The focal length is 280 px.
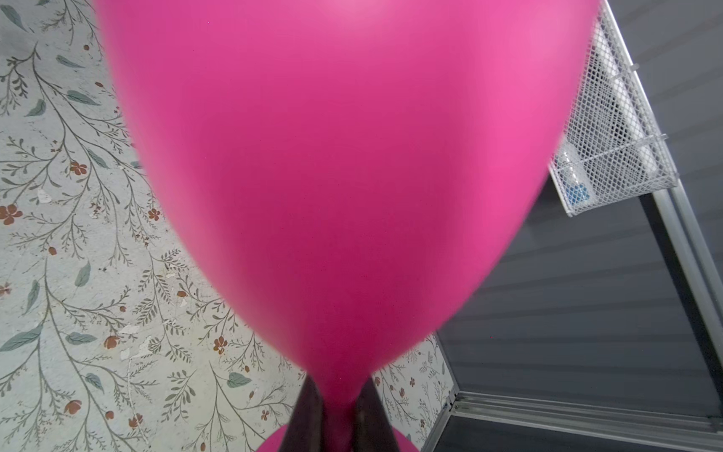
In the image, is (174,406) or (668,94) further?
(668,94)

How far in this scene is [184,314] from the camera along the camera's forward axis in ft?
1.125

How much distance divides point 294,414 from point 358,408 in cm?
1.7

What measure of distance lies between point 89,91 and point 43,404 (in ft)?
1.080

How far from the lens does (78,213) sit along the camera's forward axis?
0.966 feet

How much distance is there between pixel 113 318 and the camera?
29.3 centimetres

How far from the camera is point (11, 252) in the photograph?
25.1cm

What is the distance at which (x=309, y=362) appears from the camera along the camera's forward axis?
7.1 centimetres

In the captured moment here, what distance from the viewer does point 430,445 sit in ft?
1.979

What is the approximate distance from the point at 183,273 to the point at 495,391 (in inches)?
28.41

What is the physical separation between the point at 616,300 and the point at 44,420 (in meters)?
0.779

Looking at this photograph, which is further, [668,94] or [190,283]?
[668,94]

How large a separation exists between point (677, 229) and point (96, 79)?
816 millimetres

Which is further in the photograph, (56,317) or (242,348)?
(242,348)

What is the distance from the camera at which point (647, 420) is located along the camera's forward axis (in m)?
0.527

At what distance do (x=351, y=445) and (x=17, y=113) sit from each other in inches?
17.88

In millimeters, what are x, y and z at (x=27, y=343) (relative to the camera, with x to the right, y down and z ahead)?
(-316, 103, 244)

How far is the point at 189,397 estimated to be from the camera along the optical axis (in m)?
0.323

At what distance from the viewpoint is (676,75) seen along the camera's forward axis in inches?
16.19

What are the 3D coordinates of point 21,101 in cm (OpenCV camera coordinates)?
(-37.5, -12.8, 28.4)

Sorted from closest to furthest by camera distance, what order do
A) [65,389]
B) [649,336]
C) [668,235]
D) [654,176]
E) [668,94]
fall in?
[65,389]
[654,176]
[668,94]
[668,235]
[649,336]

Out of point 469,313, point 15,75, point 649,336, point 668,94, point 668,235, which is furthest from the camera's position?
point 469,313

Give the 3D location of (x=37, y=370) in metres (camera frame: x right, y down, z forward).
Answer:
(-0.305, 0.128, 0.245)
